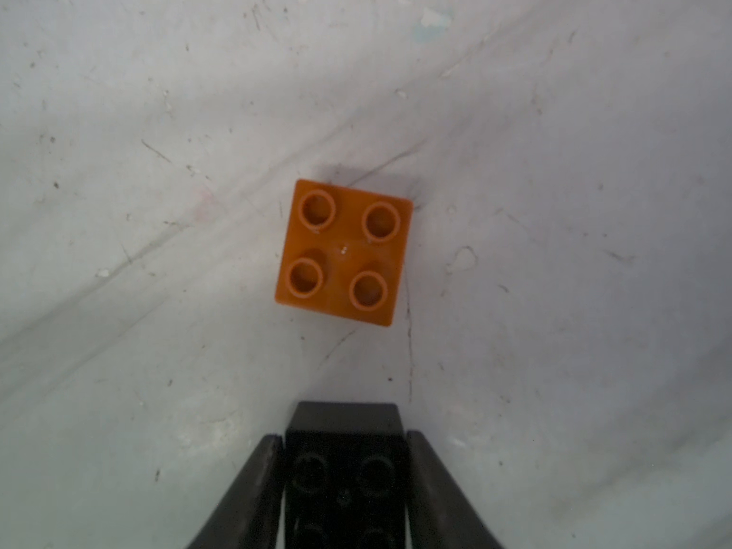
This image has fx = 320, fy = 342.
Can you tell how far the orange brick @ column 343, row 252 is from the camera? Reply in plain English.
Roughly 83 mm from the viewpoint.
Can you tell how far pixel column 415, row 346 is from the camera? Reply in plain English.
Roughly 104 mm from the viewpoint.
Can you tell how far pixel column 232, row 28 is from the camera? Reply in plain English.
Roughly 103 mm from the viewpoint.
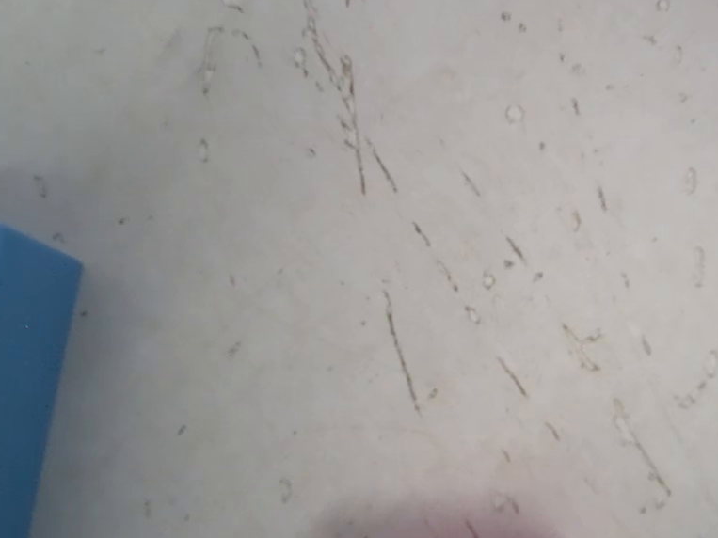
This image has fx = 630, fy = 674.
Can you tell how far pixel column 161, row 375 is from the camera? Reply in plain English.
Roughly 113 mm from the viewpoint.
Can you tell how far pixel column 468, row 382 is from the camera? Reply in plain English.
Roughly 102 mm from the viewpoint.
Can you tell how far pixel column 102, row 13 is from the camera? Reply in plain English.
Roughly 134 mm from the viewpoint.
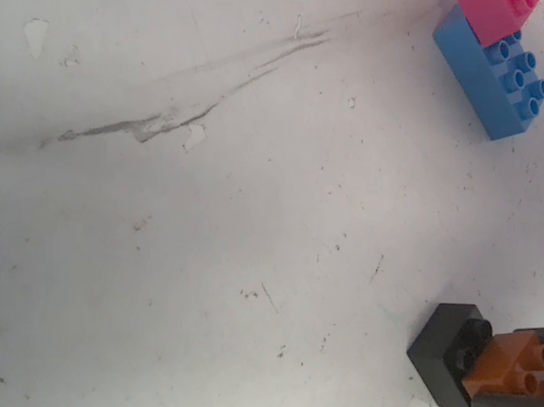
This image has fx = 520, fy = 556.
Can you tell how far the pink brick @ column 488, row 7 is from the camera? Reply in plain English.
Roughly 231 mm from the viewpoint.
Can you tell how far pixel column 244, row 307 is from the camera? Reply in plain English.
Roughly 182 mm from the viewpoint.
Can you tell how far pixel column 426, row 253 is from the camera? Reply in plain English.
Roughly 236 mm from the viewpoint.
